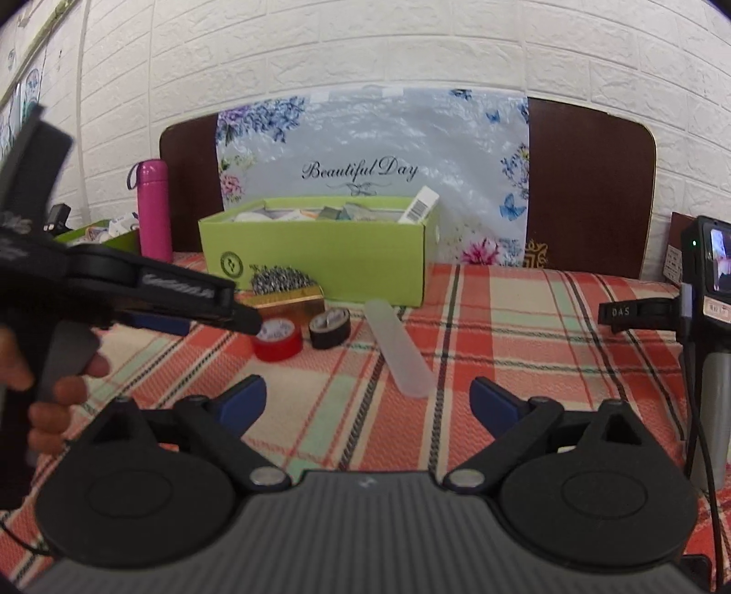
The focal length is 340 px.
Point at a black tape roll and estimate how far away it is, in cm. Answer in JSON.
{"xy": [328, 326], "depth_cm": 29.5}
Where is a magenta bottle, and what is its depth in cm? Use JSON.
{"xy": [150, 180], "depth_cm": 48.7}
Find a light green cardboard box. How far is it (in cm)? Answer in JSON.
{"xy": [359, 261], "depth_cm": 34.2}
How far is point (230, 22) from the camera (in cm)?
41.8
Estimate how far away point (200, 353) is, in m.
0.29
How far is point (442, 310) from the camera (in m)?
0.34
